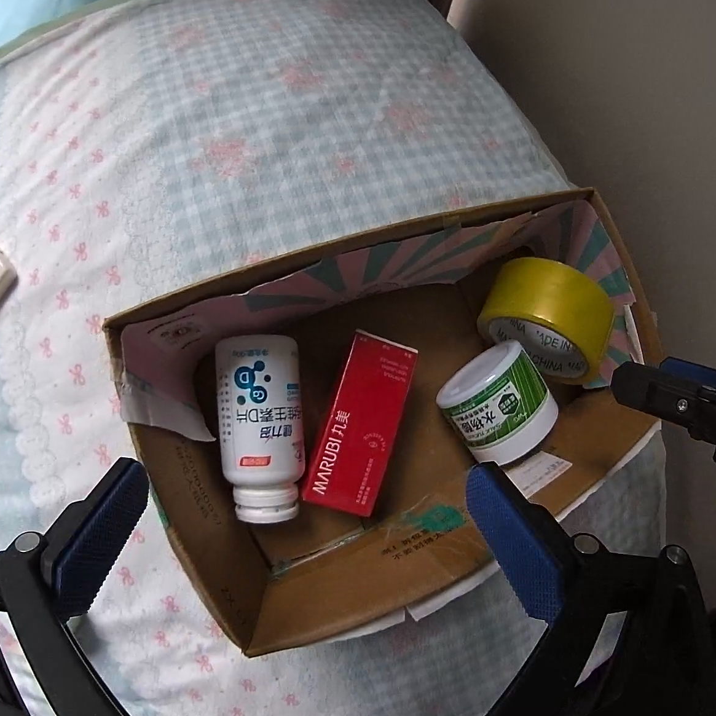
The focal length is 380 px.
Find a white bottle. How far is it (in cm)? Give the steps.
Pixel: (259, 393)
Opposite edges: (255, 334), (266, 523)
Size in pixels = √((266 − 255)² + (523 − 334)²) = 189 px
True size ≈ 10.6 cm
Depth = focal length × true size ÷ size in pixels = 380 × 10.6 ÷ 189 = 21.3 cm
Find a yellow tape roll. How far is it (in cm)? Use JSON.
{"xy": [542, 305], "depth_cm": 19.4}
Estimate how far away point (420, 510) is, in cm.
21.9
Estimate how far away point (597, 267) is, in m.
0.214
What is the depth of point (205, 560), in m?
0.154
